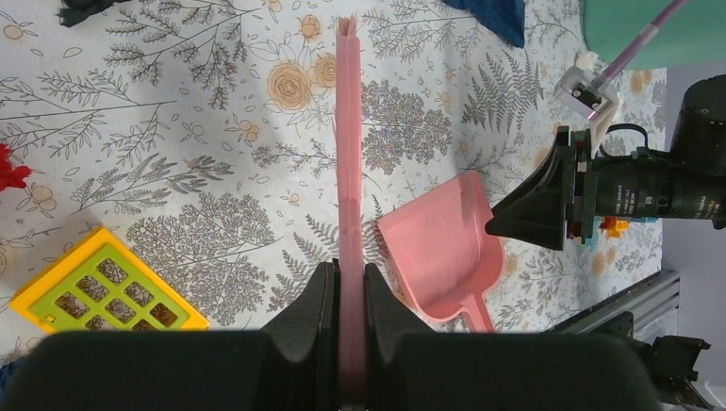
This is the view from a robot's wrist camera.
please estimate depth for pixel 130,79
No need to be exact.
~0.28 meters

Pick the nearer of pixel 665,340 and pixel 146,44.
Pixel 146,44

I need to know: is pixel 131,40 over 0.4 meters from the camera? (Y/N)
N

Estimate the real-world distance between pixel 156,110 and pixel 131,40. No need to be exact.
~0.05 meters

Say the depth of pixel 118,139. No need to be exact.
~0.28 meters

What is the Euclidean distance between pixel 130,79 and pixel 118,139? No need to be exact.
~0.04 meters

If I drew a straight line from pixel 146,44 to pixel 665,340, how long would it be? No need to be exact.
~0.73 meters

